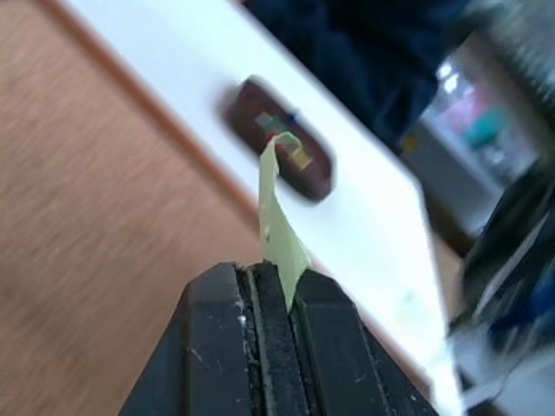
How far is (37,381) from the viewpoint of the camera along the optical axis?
0.154 meters

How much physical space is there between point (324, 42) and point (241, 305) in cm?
69.2

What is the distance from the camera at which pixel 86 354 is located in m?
0.173

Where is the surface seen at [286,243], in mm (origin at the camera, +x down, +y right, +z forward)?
(5, 1, 97)

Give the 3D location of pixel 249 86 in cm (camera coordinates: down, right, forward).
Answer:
(-8.7, -2.1, 45.7)

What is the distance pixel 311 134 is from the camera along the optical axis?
0.479 metres

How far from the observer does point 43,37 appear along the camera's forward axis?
0.924 feet

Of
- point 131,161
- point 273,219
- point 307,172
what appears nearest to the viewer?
point 273,219

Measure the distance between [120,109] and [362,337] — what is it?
0.797 ft

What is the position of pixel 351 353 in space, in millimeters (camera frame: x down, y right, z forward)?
(16, 8, 69)

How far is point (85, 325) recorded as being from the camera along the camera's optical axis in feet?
0.588

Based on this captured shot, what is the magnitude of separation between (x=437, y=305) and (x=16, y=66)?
35.2cm

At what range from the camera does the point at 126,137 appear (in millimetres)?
277

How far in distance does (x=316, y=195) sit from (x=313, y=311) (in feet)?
1.158

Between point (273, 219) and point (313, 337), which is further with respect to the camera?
point (273, 219)

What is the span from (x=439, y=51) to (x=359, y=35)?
0.343ft

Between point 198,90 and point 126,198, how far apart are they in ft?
0.592

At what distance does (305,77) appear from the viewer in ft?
2.214

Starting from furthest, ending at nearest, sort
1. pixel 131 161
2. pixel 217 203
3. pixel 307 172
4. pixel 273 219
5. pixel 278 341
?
pixel 307 172, pixel 217 203, pixel 131 161, pixel 273 219, pixel 278 341

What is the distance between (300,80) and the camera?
643 mm

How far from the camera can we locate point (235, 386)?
0.062 meters

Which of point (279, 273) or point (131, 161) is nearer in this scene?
point (279, 273)

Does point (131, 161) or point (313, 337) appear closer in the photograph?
point (313, 337)
